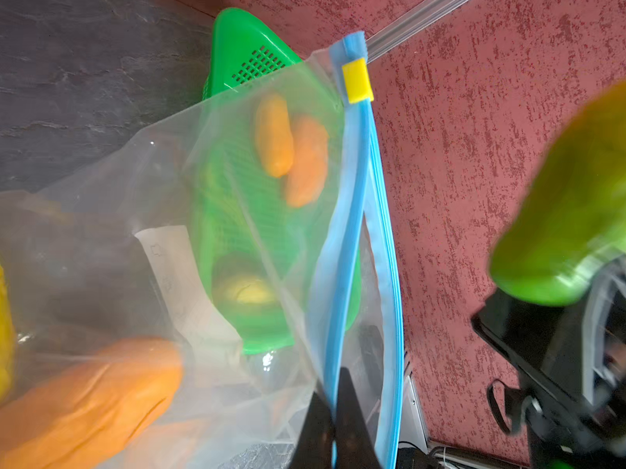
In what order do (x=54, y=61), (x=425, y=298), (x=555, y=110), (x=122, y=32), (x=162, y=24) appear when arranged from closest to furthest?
(x=54, y=61)
(x=122, y=32)
(x=162, y=24)
(x=555, y=110)
(x=425, y=298)

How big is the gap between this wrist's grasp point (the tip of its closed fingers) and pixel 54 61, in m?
0.361

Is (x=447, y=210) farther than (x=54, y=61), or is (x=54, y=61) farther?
(x=447, y=210)

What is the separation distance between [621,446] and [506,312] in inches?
3.02

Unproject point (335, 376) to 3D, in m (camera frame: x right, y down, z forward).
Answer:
(0.007, 0.041, 0.080)

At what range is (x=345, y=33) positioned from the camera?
1.779ft

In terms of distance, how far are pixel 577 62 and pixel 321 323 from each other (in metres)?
0.641

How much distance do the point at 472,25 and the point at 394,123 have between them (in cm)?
22.2

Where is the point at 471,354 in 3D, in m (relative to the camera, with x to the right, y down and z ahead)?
(0.398, 0.282, 0.631)

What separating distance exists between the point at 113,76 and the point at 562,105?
683 mm

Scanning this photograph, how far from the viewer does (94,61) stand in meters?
0.288

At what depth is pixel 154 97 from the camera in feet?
1.077

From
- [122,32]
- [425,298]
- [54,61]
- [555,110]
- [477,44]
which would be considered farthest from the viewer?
[425,298]

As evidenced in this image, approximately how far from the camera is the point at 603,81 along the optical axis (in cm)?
40.3

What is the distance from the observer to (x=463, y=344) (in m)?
0.637

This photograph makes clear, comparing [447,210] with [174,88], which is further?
[447,210]

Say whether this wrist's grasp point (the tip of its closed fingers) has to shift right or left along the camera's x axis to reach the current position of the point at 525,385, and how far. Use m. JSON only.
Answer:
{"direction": "right", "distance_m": 0.132}

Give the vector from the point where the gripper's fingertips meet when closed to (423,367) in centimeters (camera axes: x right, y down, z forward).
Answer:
(30.5, 30.1, 62.4)

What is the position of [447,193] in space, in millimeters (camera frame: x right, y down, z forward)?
(313, -90, 589)

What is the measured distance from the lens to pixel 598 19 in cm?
39.3

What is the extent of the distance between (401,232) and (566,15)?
18.84 inches

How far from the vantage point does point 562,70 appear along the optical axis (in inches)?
16.95

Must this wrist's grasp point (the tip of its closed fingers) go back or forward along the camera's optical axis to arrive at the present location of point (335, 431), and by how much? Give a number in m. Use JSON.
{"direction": "back", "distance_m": 0.026}

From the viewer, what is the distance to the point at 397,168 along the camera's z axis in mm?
648

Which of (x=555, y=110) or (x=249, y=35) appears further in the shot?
(x=555, y=110)

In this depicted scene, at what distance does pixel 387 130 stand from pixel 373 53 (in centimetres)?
16.8

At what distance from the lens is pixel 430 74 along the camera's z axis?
0.559 m
